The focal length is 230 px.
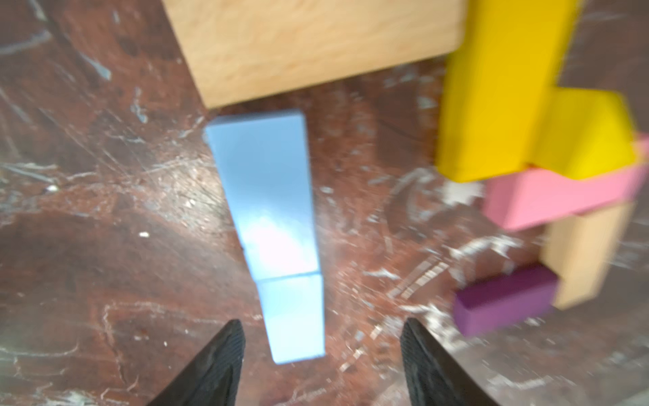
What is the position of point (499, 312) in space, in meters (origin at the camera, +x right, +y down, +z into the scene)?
(0.109, 0.064, 0.140)

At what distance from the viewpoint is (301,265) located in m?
0.10

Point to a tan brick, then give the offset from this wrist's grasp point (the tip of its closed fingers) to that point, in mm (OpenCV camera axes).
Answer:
[316,46], offset (-2, -89, -35)

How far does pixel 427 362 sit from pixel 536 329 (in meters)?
0.19

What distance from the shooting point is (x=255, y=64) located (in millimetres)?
60

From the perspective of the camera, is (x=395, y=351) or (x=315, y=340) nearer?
(x=315, y=340)

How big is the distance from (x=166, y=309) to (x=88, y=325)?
0.04 meters

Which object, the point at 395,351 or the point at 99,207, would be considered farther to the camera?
the point at 395,351

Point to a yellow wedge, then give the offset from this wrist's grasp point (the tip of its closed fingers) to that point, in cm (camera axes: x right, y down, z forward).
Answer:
[583,134], offset (8.3, -7.1, -2.3)

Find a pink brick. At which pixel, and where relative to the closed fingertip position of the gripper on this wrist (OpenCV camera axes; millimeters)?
(558, 197), offset (104, -53, 5)

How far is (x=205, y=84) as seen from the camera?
0.06 m

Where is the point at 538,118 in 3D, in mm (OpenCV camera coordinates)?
(77, -28, 82)

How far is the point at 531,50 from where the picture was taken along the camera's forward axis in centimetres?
7.0

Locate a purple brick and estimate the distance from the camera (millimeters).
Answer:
(506, 301), 137 millimeters

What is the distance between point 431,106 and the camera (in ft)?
0.29

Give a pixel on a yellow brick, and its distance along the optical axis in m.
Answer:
(492, 88), 0.074 m

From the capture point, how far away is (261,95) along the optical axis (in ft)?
0.21

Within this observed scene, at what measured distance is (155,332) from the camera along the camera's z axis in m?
0.12

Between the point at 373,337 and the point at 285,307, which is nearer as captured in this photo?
the point at 285,307

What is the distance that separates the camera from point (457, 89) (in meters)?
0.08

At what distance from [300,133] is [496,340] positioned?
0.23m

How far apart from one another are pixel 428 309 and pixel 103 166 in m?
0.18
